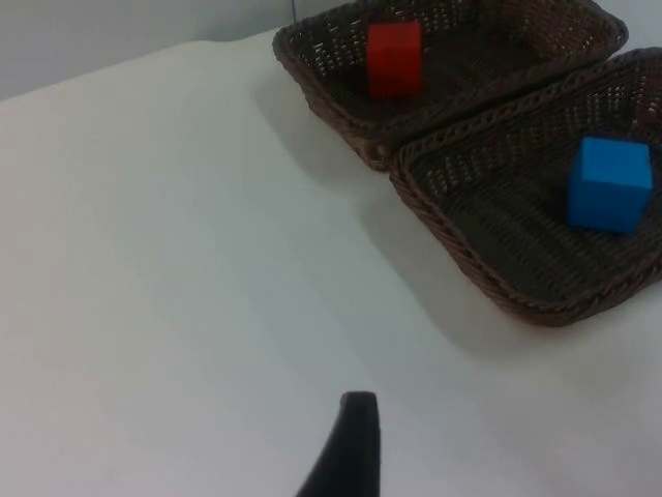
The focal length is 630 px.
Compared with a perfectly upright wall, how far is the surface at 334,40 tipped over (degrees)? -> 19
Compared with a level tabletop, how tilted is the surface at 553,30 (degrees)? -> 65
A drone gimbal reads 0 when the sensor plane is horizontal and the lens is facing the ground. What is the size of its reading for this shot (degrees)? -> 41
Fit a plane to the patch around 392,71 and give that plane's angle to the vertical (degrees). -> 3
